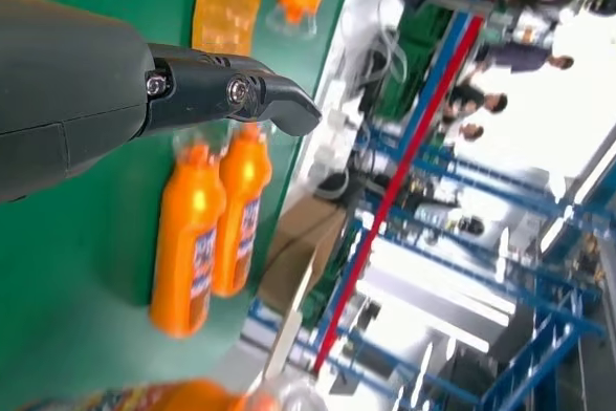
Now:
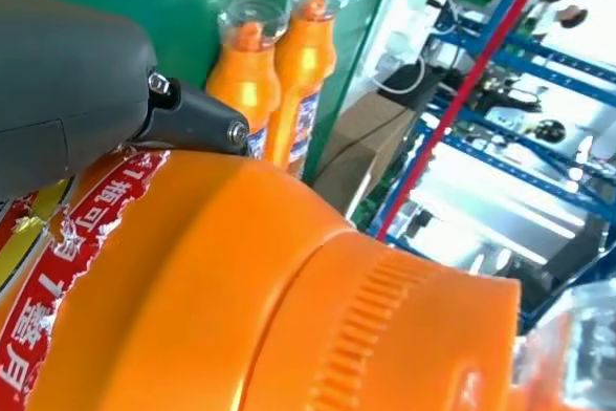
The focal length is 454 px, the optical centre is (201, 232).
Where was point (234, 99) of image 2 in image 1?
[187, 203]
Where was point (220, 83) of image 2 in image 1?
[174, 192]
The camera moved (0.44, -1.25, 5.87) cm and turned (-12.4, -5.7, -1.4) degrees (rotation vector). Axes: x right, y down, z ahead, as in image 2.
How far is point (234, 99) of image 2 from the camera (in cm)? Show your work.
Same point in image 1: (187, 203)
Lens distortion: small
With the camera's turn undone = (187, 203) rotated by (12.4, 5.7, 1.4) degrees = (235, 101)
Disparity in y = 101 − 99 = 2 px, too small to triangulate
Depth ≈ 43.6 cm
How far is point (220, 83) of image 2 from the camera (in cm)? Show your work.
Same point in image 1: (174, 192)
Lens distortion: small
With the camera's turn undone = (174, 192) rotated by (12.4, 5.7, 1.4) degrees = (221, 89)
Disparity in y = 89 − 83 = 6 px, too small to triangulate
Depth ≈ 43.5 cm
